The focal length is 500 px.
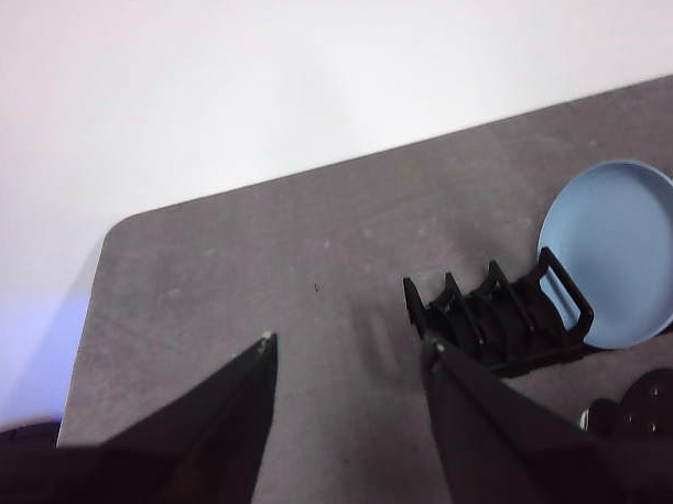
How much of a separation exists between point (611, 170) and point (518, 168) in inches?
10.53

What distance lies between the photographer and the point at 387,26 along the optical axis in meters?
0.77

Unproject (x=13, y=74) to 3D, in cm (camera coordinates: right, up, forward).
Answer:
(-45.4, 25.1, 71.6)

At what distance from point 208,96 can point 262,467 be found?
55.2 centimetres

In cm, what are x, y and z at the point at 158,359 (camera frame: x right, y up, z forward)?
(-23.9, -14.4, 68.1)

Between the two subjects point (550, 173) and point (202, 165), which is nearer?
point (550, 173)

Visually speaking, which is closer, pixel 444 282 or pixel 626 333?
pixel 626 333

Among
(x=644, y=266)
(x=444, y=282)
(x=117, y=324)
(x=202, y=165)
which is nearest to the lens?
(x=644, y=266)

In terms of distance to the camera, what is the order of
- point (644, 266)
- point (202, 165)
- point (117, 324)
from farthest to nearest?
point (202, 165)
point (117, 324)
point (644, 266)

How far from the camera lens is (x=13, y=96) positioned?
2.415 ft

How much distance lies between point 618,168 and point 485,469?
1.779 feet

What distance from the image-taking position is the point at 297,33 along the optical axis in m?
0.75

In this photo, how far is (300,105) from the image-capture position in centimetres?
83.4

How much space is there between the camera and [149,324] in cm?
72.7

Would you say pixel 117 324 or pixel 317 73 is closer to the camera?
pixel 117 324

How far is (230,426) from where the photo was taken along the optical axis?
0.09 m

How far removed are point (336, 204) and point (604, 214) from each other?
1.338 feet

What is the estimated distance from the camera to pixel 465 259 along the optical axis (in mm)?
701

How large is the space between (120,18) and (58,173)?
287 mm

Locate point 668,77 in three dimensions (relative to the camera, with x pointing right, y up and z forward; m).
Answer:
(0.607, 0.320, 0.901)

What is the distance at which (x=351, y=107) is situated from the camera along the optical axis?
85.3 cm

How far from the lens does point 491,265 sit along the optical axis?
596mm

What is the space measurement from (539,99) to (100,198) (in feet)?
2.63
